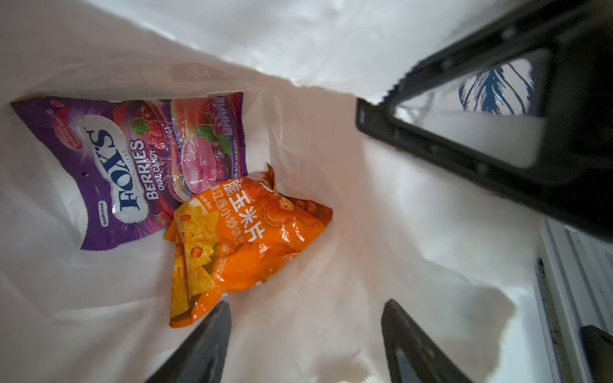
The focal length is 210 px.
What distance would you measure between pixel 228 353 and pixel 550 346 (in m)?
0.34

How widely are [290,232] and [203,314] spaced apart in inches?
3.39

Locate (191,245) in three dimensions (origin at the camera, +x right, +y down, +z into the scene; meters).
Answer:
(-0.093, 0.045, 0.176)

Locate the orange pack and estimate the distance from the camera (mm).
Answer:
[252,238], 186 mm

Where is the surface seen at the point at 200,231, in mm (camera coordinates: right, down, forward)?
(-90, 36, 186)

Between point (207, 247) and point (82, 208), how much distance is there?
11.4cm

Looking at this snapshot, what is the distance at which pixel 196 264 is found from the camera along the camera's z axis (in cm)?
16.8

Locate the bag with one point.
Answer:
(382, 215)

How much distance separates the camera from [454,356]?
7.68 inches

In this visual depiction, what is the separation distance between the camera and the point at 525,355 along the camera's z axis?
0.716 feet

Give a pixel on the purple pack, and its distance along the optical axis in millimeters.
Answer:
(109, 172), 189 millimeters

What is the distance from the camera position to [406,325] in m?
0.08

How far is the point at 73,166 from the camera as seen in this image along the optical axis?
177 millimetres

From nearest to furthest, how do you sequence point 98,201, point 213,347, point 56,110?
1. point 213,347
2. point 56,110
3. point 98,201

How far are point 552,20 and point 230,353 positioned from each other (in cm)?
24.0

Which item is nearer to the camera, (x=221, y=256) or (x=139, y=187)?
(x=221, y=256)

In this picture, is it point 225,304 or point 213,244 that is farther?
point 213,244

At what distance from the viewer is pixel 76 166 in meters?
0.18

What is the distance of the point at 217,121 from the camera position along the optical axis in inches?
8.72

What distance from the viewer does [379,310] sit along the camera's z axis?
171 millimetres
